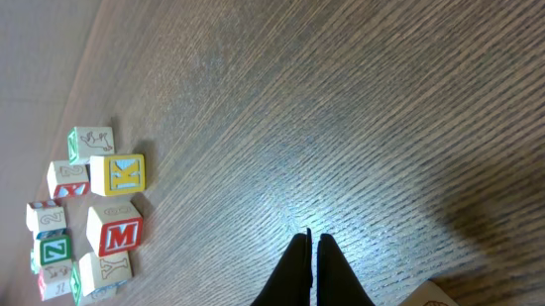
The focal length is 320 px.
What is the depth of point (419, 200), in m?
0.11
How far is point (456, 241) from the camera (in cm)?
10.4
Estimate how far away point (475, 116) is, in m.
0.10
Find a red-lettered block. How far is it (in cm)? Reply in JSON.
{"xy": [115, 220], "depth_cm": 24.4}
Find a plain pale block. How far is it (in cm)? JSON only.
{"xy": [91, 140], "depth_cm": 28.7}
